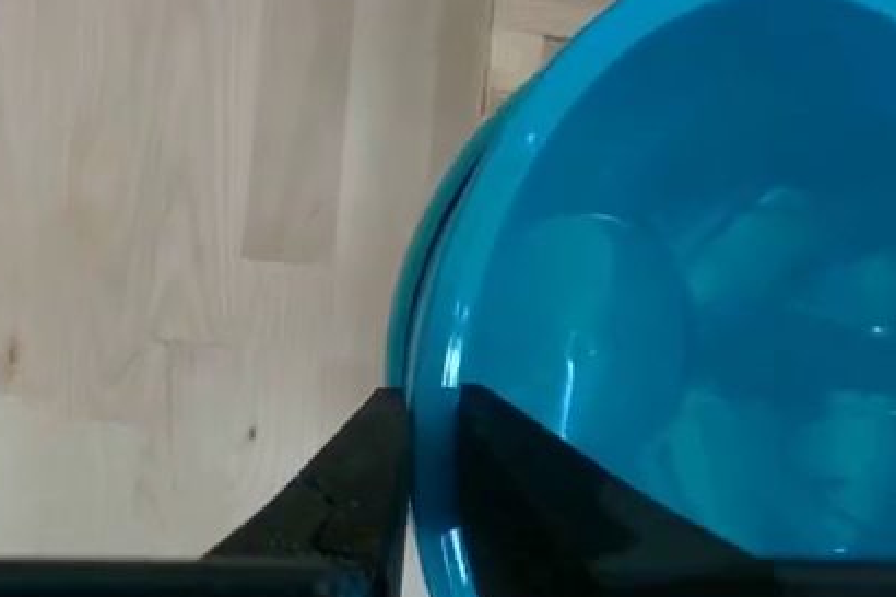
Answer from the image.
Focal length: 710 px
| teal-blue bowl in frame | Yep |
